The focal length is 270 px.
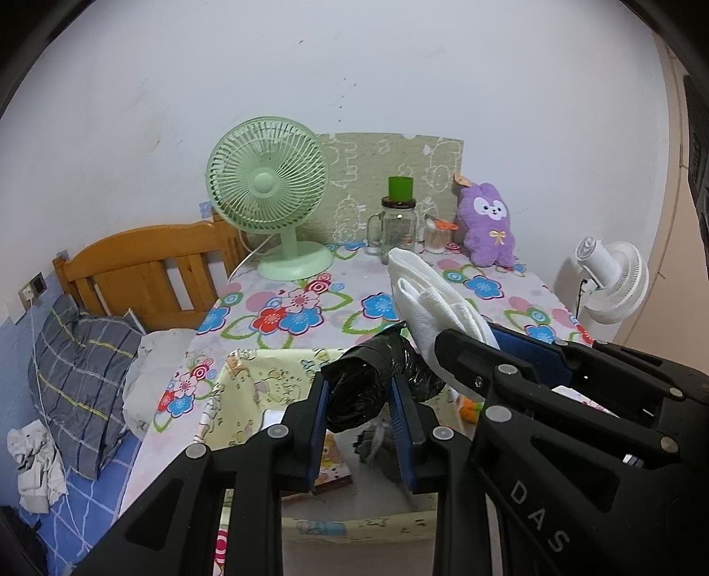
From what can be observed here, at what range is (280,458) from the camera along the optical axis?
0.232 feet

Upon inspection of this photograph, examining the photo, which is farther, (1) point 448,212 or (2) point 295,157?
(1) point 448,212

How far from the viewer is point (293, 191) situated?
412 mm

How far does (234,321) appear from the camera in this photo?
0.44m

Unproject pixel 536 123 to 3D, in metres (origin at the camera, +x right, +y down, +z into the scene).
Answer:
(0.492, -0.512, 0.491)

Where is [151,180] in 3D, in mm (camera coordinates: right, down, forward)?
(-574, -361, 536)

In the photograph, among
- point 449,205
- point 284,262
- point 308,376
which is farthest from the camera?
point 449,205

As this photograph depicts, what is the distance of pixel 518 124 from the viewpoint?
50.1cm

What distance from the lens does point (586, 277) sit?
643mm

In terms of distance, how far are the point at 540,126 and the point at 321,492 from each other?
0.91m

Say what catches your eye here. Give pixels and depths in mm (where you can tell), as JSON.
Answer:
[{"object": "wooden headboard", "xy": [146, 261], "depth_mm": 642}, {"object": "grey checked pillow", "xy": [84, 381]}, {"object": "purple plush toy", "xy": [488, 226], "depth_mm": 554}, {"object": "glass jar", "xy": [396, 226]}, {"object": "pale yellow fabric box", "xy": [248, 376], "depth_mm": 247}, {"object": "green desk fan", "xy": [270, 195], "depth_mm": 401}]

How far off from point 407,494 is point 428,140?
26.89 inches

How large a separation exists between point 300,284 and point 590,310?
2.805 feet

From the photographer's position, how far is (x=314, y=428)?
8.4cm

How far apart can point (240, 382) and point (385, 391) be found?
0.18 meters

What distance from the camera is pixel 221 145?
0.35m

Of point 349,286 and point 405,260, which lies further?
point 349,286

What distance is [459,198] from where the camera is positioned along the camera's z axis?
2.022 ft
